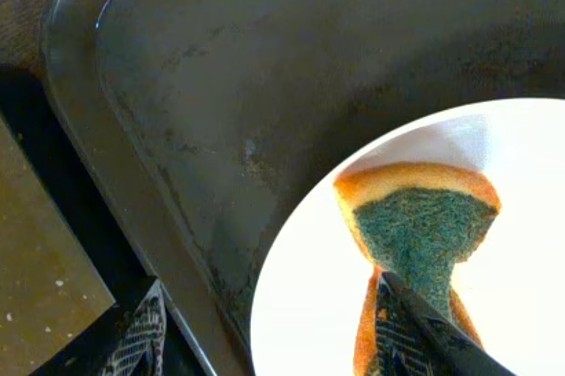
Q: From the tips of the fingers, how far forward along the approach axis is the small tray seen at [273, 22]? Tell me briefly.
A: Approximately 99mm.
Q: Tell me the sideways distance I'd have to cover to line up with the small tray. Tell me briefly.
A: Best guess: 1mm to the right.
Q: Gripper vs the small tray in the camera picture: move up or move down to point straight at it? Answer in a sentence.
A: The answer is up.
